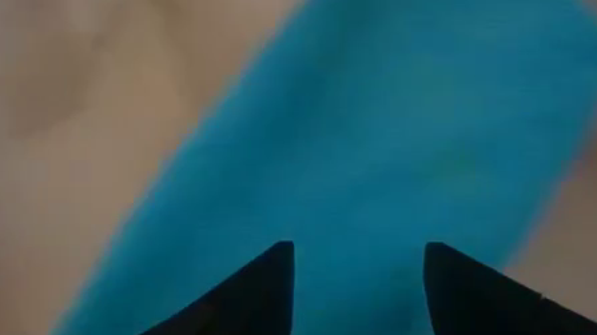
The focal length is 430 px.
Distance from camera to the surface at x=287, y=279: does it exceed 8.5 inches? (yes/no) no
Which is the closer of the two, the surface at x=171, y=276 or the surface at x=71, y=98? the surface at x=171, y=276
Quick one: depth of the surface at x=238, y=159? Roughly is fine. 6 inches
